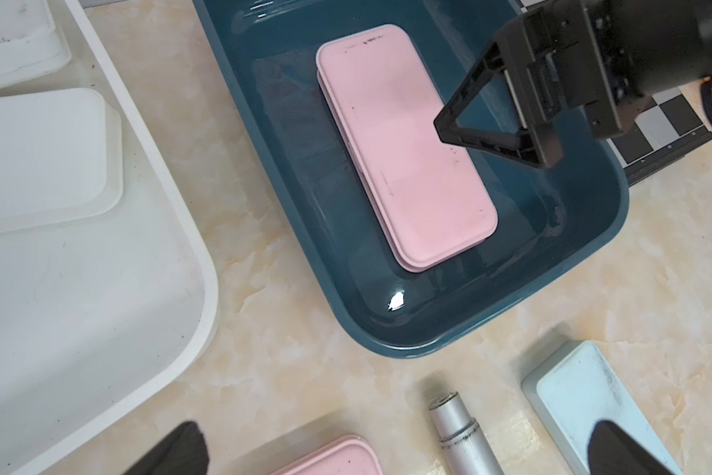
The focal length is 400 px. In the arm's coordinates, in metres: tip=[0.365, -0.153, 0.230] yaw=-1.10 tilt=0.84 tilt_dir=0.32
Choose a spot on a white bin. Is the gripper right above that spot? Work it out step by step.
White bin: pixel (19, 335)
Where the gripper would land: (352, 401)
Error right in the picture ≈ -0.228 m
Error up in the picture ≈ 0.042 m
Picture right, in the arm's axes = (cos(yaw), sin(yaw)) = (cos(-1.10), sin(-1.10)) = (0.454, -0.891)
Picture up, in the arm's axes = (-sin(yaw), cos(yaw)) = (0.891, 0.454)
Move = error right × picture right + error up × picture up = -0.228 × (0.454, -0.891) + 0.042 × (0.891, 0.454) = (-0.066, 0.222) m
Goal = tip + move = (0.365, -0.153) + (-0.066, 0.222) = (0.299, 0.069) m
Length of the move = √((-0.066)² + 0.222²) = 0.232 m
Lined up (within 0.02 m)? 0.232 ≥ 0.02, so no
